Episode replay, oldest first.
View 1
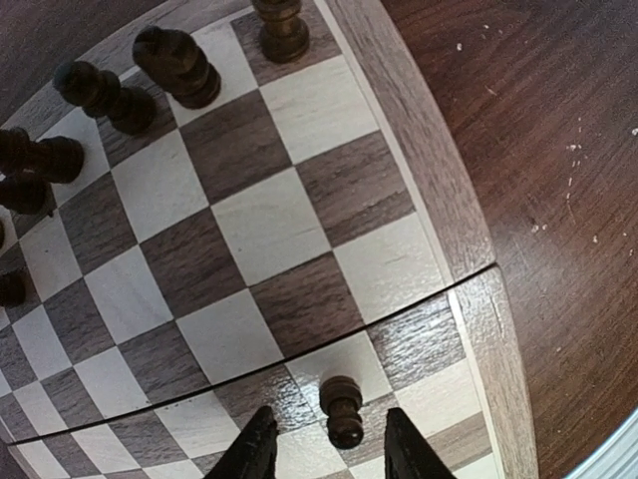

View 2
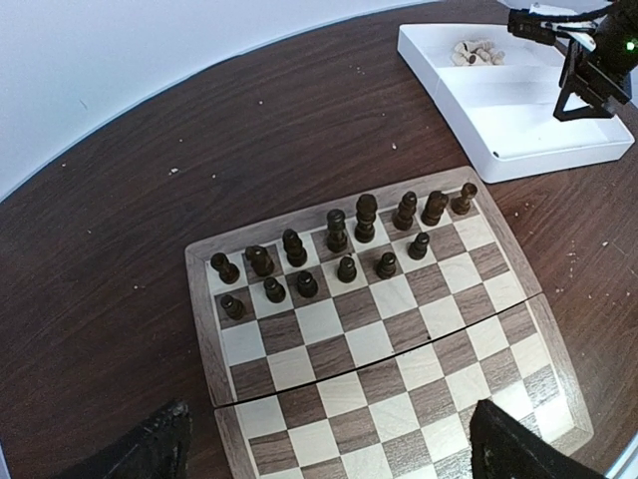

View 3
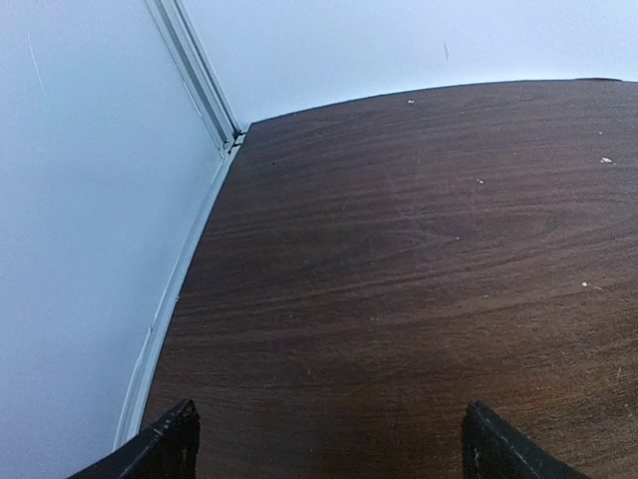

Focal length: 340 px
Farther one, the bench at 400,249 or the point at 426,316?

the bench at 400,249

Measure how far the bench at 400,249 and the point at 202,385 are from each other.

5.9 inches

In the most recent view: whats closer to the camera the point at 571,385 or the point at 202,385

the point at 571,385

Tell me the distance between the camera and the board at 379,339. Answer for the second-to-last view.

9.6 inches

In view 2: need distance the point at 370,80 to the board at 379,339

13.2 inches

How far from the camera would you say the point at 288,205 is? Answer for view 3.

10.7 inches

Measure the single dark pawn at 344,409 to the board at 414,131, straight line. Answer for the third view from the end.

3.7 inches

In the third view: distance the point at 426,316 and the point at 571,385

3.5 inches

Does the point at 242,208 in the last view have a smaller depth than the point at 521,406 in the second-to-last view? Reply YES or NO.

NO

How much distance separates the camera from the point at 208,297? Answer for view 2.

10.4 inches

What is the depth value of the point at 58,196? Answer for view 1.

4.0 inches

